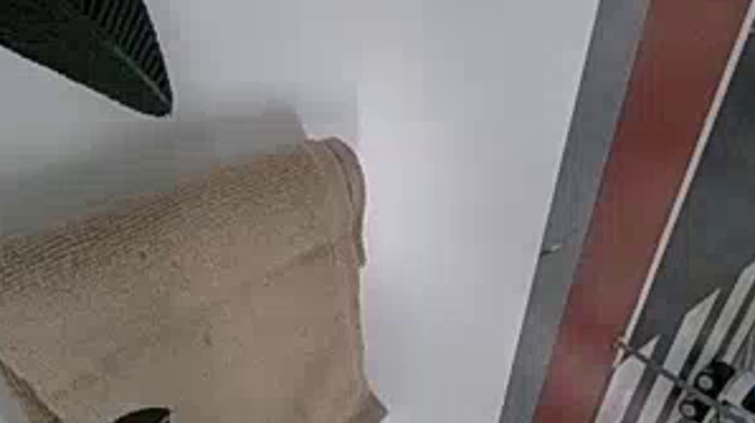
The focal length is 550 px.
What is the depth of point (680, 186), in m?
2.859
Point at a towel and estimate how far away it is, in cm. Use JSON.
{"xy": [173, 305], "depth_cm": 26.6}
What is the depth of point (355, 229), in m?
0.338
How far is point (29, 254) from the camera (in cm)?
22.3
